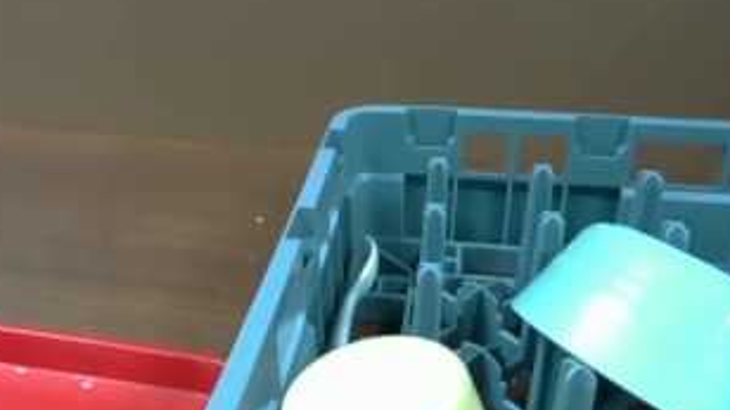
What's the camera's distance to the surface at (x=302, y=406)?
Depth: 23.0 centimetres.
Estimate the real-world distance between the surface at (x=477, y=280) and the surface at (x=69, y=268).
That's roughly 25.6 centimetres.
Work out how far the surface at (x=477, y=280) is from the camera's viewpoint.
Estimated at 45.1 centimetres.
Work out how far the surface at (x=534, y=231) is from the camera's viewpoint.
Around 42.6 centimetres.
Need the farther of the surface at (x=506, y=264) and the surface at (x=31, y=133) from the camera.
It's the surface at (x=31, y=133).
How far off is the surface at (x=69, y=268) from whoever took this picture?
It's roughly 48.2 centimetres from the lens.
